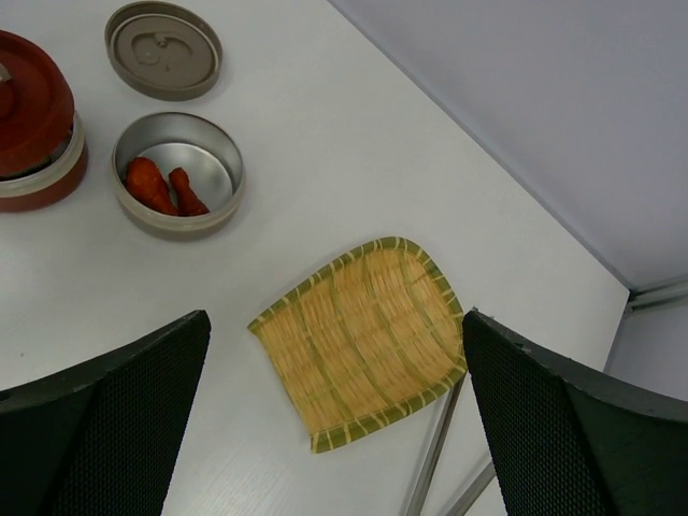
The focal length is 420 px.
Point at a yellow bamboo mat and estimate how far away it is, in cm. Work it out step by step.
Location: (366, 339)
Edge pixels: (328, 265), (406, 416)
Apparent span = sqrt((406 - 328)**2 + (416 - 265)**2) = 170 px
Actual span ~ 16.0 cm
Depth = focal length * actual span / apparent span = 420 * 16.0 / 170 = 39.5 cm
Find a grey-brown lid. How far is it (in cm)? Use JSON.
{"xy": [163, 48], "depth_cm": 45.3}
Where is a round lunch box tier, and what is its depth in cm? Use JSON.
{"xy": [48, 172], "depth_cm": 33.0}
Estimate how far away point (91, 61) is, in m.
0.42
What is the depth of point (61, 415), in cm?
7.0
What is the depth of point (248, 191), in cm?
44.2
